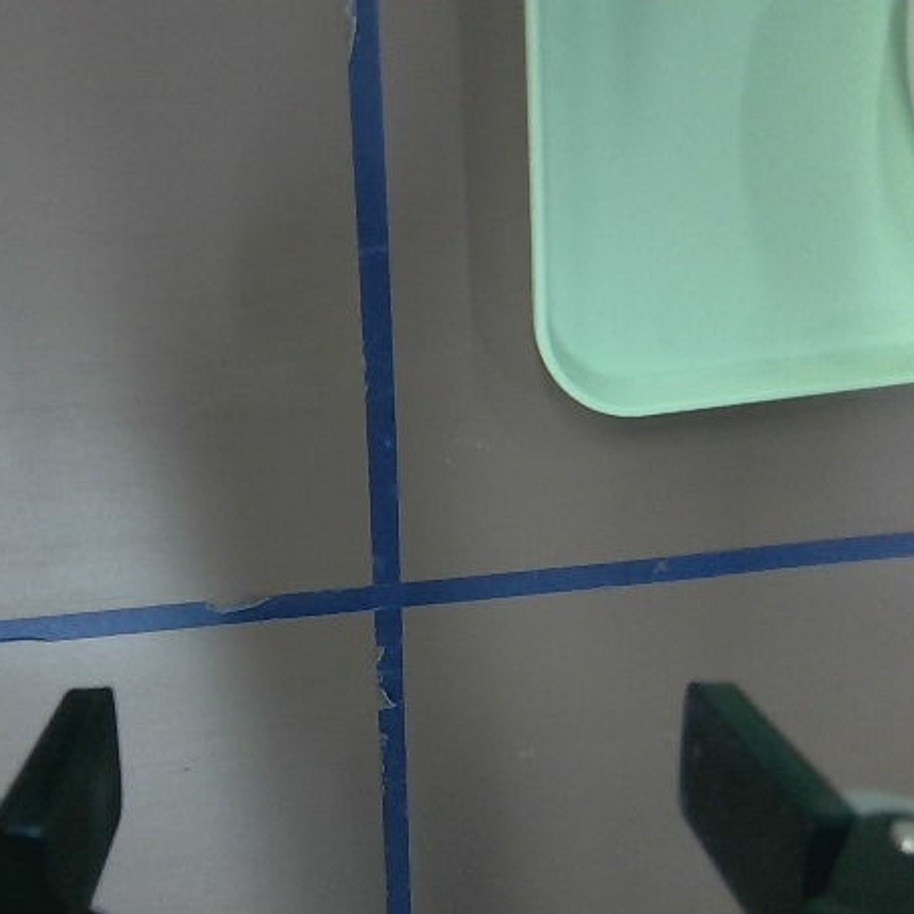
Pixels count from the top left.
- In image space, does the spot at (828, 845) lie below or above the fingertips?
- Below
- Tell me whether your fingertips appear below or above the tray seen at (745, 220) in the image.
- Below
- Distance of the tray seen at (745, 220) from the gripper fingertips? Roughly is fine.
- Approx. 226 millimetres
